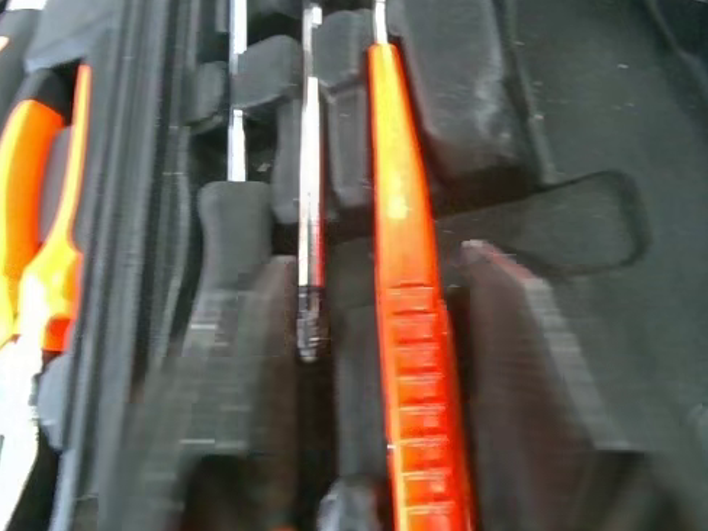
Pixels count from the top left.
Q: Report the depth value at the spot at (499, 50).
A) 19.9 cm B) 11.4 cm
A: B
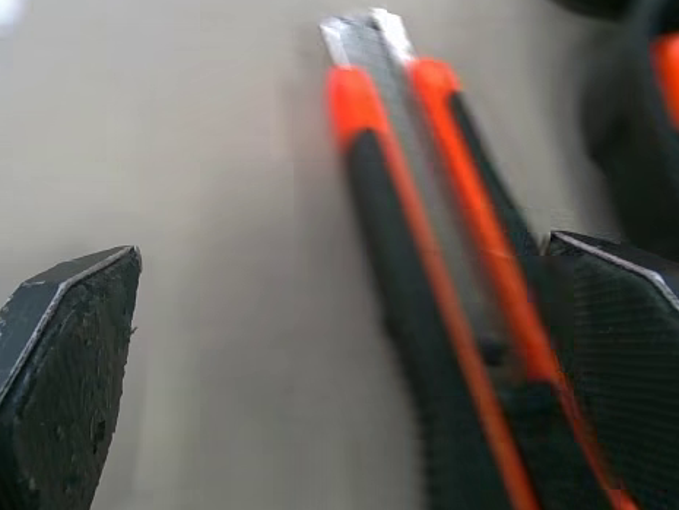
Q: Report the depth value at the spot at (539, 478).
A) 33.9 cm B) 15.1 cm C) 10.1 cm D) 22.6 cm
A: C
